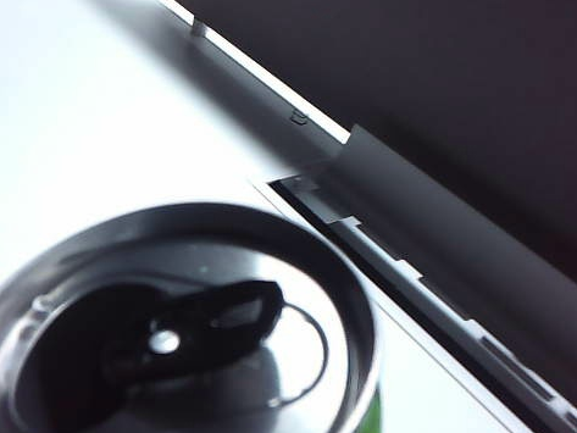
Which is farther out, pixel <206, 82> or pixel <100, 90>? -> pixel <206, 82>
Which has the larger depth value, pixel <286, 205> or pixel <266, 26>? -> pixel <266, 26>
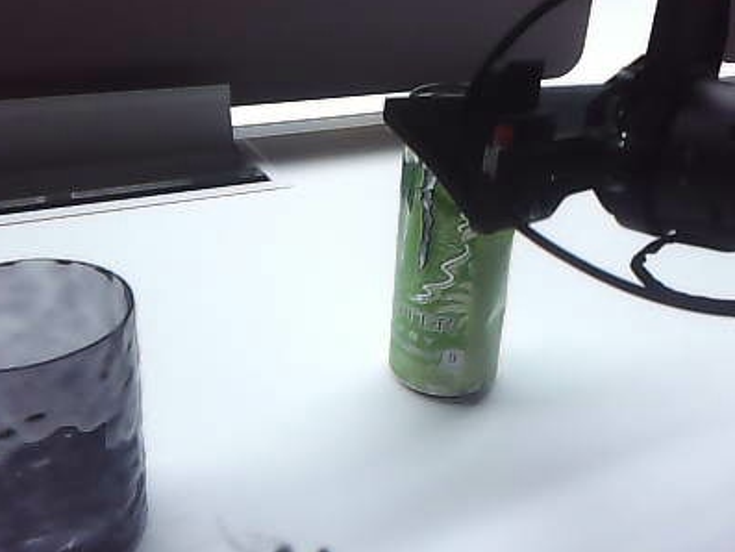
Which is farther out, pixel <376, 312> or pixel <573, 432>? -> pixel <376, 312>
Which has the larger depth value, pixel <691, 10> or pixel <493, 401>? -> pixel <493, 401>
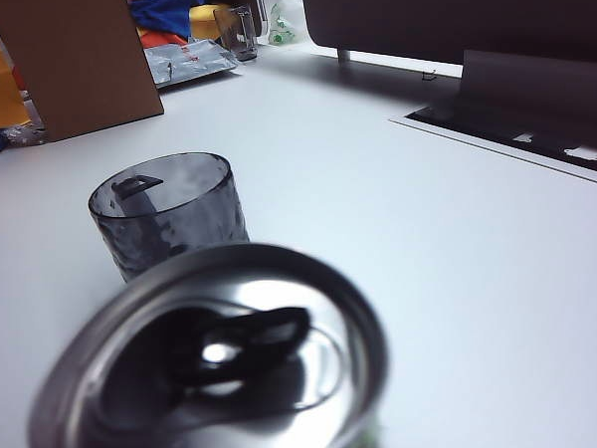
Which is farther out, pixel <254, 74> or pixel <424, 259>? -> pixel <254, 74>
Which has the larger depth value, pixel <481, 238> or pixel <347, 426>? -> pixel <481, 238>
